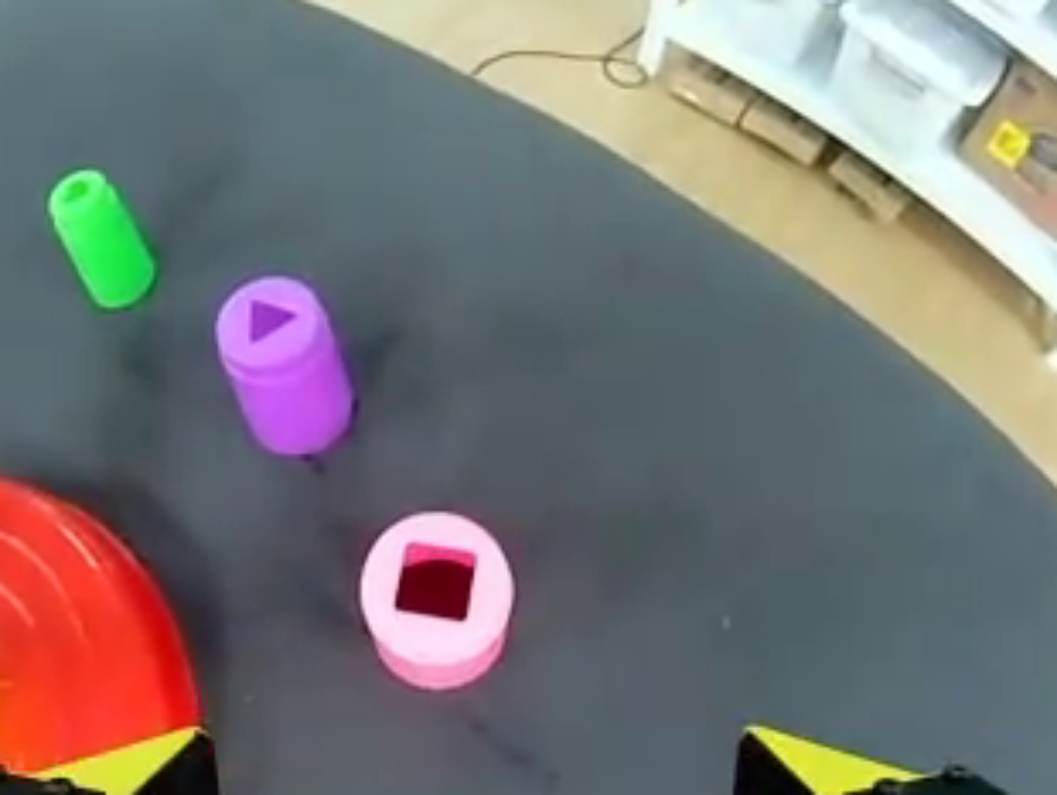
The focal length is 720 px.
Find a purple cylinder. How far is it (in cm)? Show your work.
Position in the image: (288, 359)
Edge pixels: (232, 391), (340, 347)
Size in the image = √((340 − 232)² + (391 − 347)²) = 117 px
Real size ≈ 3.3 cm
Depth = focal length × real size / size in the image = 720 × 3.3 / 117 = 20.3 cm
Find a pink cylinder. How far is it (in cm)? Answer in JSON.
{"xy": [434, 598], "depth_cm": 16.9}
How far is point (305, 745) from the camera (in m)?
0.196
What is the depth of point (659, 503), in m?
0.229
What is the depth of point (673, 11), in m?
1.209
